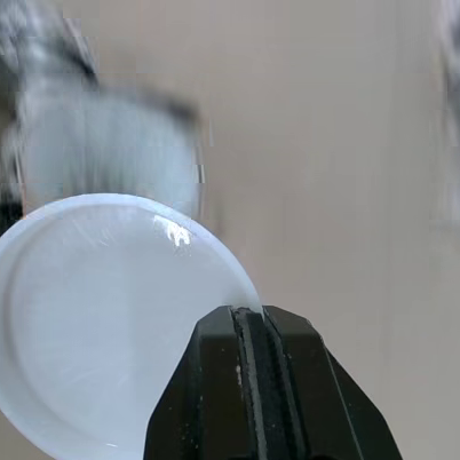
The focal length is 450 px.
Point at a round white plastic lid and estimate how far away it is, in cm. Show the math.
Position in the image: (93, 292)
Edges: (18, 429), (174, 211)
Span in pixels = sqrt((174 - 18)**2 + (429 - 211)**2) = 268 px
Actual span ~ 6.6 cm
Depth = focal length * actual span / span in pixels = 450 * 6.6 / 268 = 11.1 cm
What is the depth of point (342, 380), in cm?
6.9
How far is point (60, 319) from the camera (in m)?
0.11
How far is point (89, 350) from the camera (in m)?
0.12
